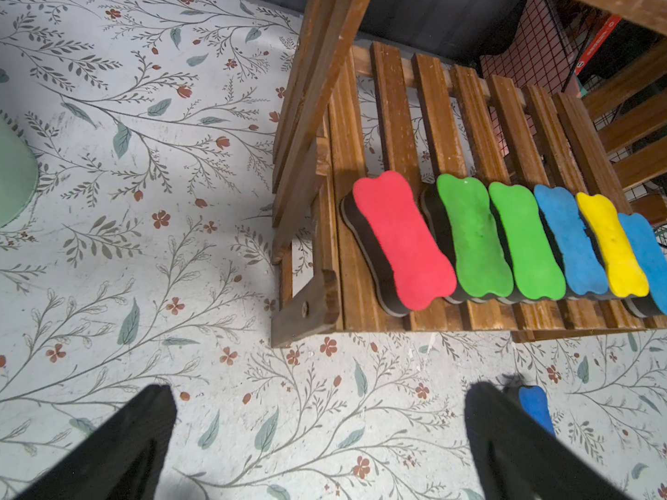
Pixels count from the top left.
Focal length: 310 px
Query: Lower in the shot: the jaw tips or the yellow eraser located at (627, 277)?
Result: The jaw tips.
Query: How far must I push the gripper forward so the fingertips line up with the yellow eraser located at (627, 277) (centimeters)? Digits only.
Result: 9.9
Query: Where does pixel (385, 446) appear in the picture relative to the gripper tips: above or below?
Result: Below.
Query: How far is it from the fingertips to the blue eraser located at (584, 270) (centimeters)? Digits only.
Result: 19.0
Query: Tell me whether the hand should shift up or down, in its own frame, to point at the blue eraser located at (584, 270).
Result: down
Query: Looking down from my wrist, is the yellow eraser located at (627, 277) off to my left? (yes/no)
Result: No.
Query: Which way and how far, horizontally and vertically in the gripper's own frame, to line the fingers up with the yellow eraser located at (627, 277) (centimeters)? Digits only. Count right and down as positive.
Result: (19.9, 3.0)
